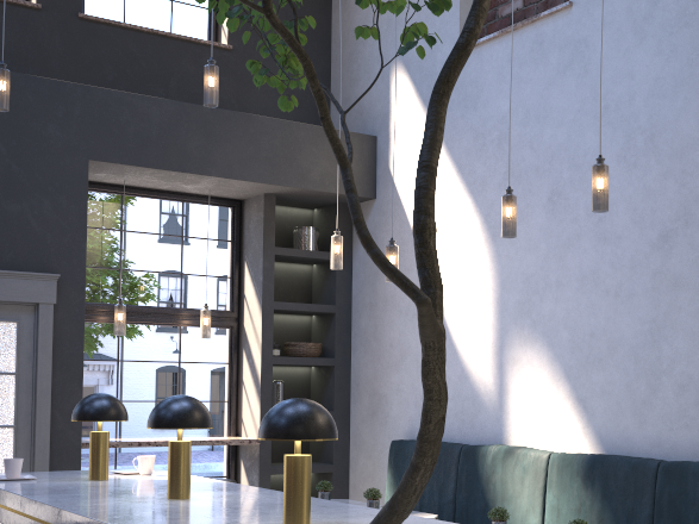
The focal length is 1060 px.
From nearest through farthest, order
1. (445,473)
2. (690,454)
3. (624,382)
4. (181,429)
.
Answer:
(181,429), (690,454), (624,382), (445,473)

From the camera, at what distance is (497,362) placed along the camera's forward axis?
6.95 m

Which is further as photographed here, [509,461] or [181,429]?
[509,461]

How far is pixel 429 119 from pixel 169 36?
5853 millimetres

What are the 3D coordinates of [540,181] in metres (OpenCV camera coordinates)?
(1.22, -0.51, 6.72)

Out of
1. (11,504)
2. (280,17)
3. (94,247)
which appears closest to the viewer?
(11,504)

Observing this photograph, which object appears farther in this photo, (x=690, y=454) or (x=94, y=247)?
(x=94, y=247)

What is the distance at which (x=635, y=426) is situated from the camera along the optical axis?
583 centimetres

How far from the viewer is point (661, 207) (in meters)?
5.80

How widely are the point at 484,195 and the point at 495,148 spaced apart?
1.09ft

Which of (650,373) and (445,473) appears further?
(445,473)

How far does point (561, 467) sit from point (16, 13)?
197 inches

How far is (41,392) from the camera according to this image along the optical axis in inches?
272

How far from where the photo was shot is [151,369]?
8144mm

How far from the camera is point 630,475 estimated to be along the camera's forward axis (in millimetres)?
5600

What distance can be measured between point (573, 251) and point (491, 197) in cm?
93

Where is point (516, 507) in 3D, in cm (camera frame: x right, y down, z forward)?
(102, 151, 636)

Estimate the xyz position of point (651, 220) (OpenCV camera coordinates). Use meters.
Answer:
(1.70, -0.24, 5.86)

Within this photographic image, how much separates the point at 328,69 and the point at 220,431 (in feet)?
10.5

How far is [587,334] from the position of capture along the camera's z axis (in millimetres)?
6222

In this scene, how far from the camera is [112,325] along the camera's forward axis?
8.02m

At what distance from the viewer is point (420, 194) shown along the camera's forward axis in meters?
2.88

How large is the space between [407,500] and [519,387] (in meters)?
3.97
